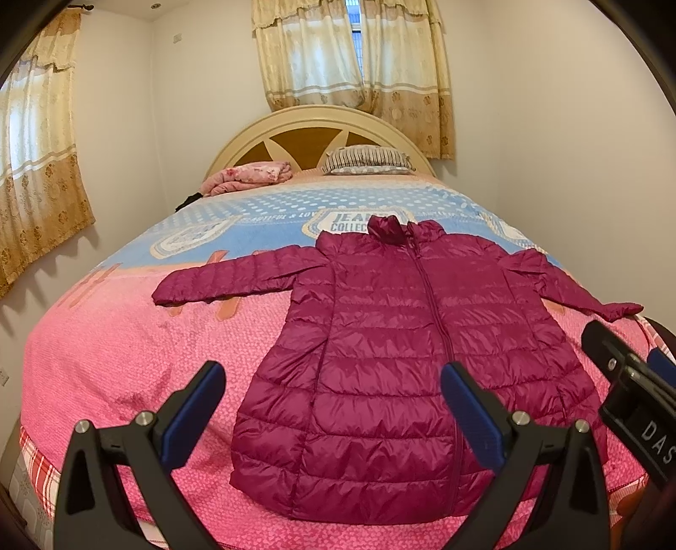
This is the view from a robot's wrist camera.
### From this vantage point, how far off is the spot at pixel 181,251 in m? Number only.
0.651

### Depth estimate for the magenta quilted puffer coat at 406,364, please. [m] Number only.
0.263

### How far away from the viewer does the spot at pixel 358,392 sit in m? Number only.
0.247

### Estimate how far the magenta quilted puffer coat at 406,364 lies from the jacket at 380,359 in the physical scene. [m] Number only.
0.029

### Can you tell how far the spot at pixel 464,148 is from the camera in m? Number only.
1.611

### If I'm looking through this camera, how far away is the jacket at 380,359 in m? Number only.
0.274

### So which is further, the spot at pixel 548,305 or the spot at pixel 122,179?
spot at pixel 122,179

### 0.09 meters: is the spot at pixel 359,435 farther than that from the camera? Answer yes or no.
yes

